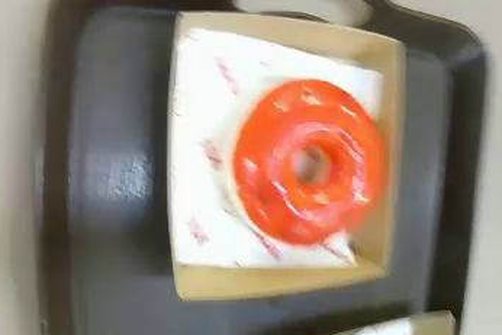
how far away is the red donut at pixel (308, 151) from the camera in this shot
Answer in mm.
About 289 mm.
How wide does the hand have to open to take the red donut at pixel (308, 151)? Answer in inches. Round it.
About 3 in.
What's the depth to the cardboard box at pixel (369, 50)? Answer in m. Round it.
About 0.30 m.
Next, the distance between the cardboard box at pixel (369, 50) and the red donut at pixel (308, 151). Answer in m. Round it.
About 0.07 m.
